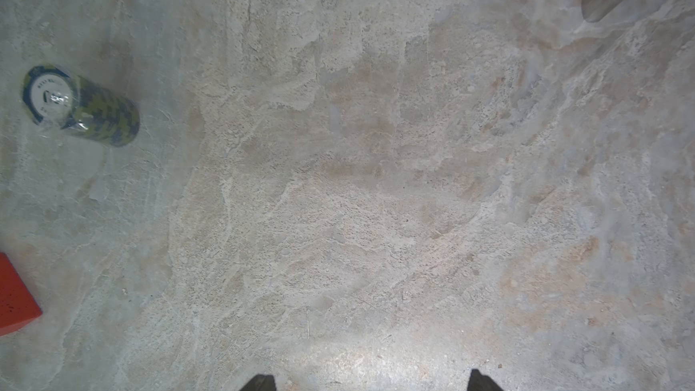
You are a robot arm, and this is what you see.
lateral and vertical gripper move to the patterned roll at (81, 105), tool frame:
Left by 19 cm, up by 8 cm
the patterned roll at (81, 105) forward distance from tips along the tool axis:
13 cm
